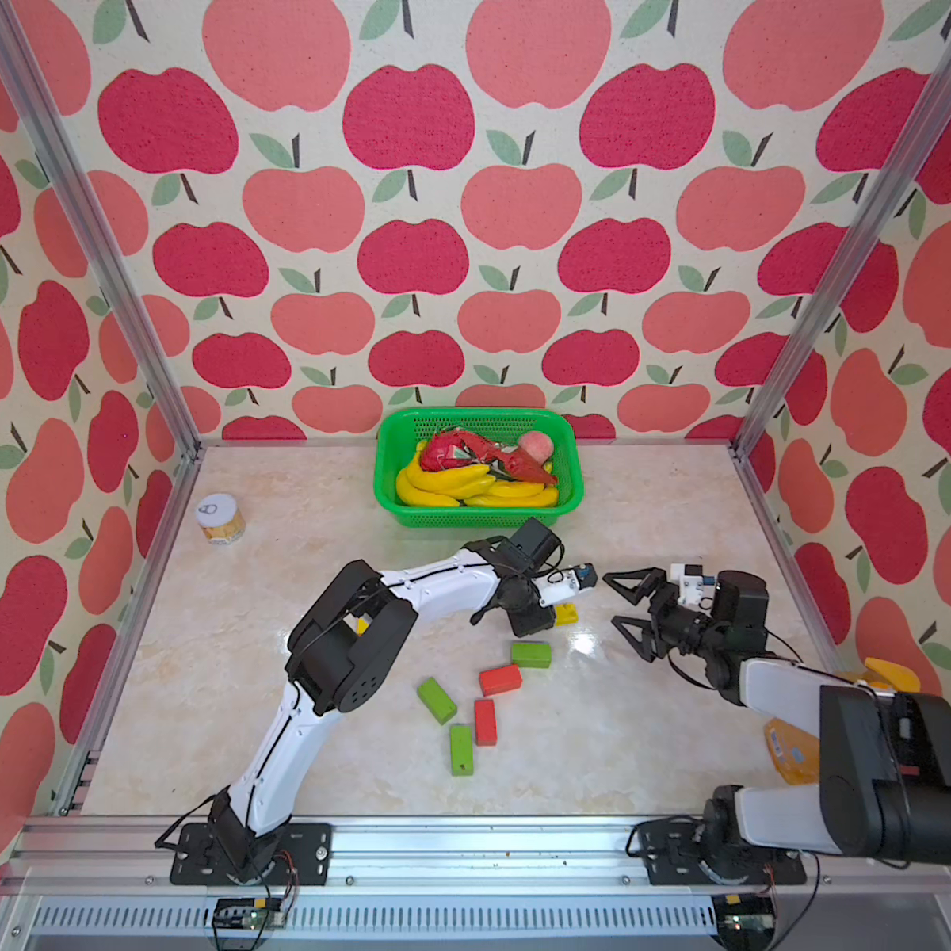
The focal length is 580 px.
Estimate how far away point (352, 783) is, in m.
0.815
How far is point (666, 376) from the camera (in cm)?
115.3
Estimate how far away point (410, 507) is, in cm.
109.1
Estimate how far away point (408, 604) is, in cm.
58.3
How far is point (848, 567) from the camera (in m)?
0.953
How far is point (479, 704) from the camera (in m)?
0.863
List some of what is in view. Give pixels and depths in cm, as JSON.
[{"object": "red snack packet", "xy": [445, 449], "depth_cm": 110.6}, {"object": "pink peach toy", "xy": [539, 444], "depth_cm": 113.4}, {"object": "green block", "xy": [461, 750], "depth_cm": 82.5}, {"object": "green block", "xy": [433, 694], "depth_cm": 87.8}, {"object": "green plastic basket", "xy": [399, 430], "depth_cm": 115.3}, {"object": "yellow banana bunch", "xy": [476, 486], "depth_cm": 104.7}]
